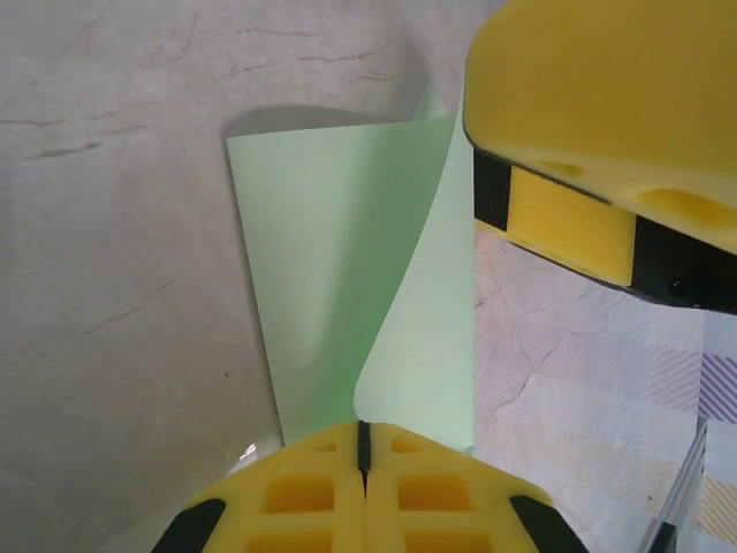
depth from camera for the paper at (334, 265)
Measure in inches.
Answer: About 4.0 in.
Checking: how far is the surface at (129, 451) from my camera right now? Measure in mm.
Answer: About 78 mm.
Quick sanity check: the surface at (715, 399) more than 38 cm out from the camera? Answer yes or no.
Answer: Yes.
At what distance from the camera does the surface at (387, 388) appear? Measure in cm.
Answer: About 11.2 cm.
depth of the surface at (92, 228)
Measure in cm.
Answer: About 7.1 cm.
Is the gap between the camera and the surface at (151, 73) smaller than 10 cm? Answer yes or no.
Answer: Yes.
